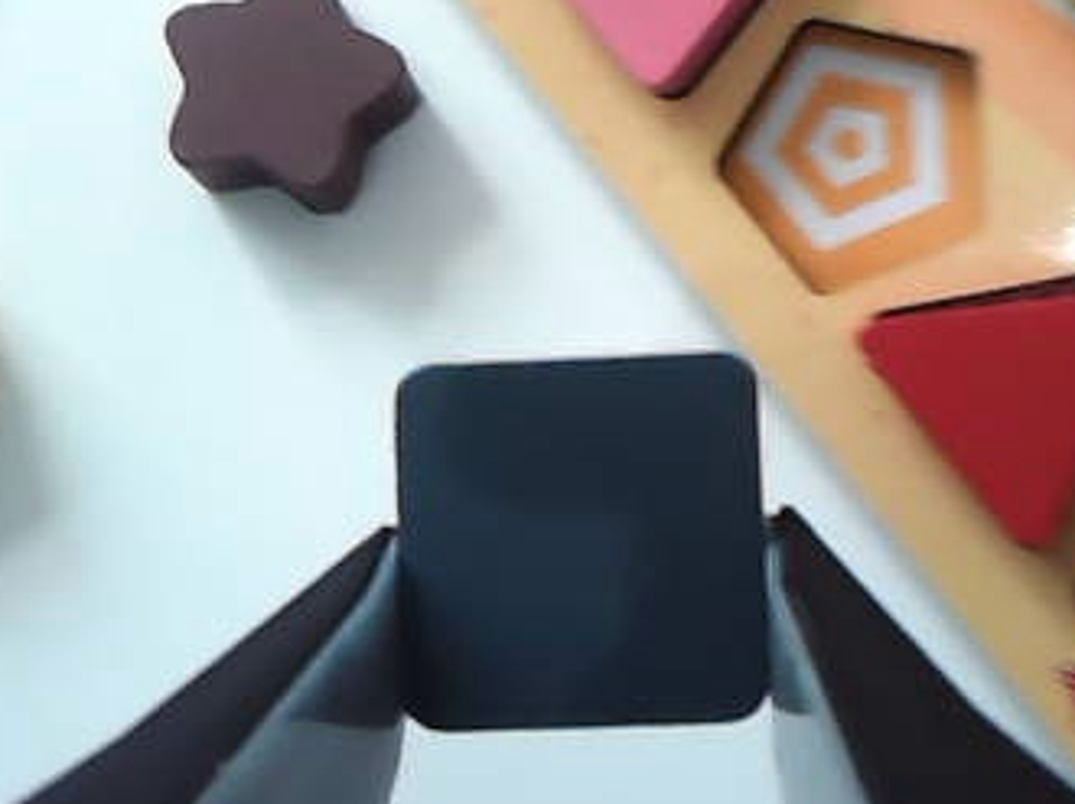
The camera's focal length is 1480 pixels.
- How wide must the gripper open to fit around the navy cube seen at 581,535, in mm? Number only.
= 32
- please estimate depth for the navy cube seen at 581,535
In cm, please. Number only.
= 12.7
